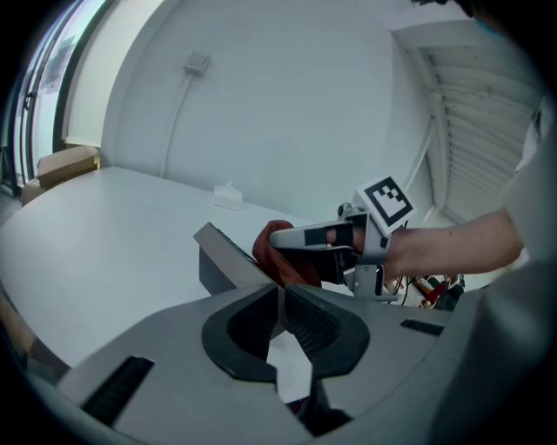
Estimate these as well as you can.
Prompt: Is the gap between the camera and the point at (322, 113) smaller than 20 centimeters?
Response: no

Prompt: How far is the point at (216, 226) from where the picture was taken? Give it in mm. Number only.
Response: 335

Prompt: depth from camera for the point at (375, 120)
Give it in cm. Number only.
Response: 62.2

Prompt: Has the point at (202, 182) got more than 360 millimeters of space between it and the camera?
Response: yes

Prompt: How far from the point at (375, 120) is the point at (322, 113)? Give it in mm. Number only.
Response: 451

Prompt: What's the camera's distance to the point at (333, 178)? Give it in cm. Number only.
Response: 75.8

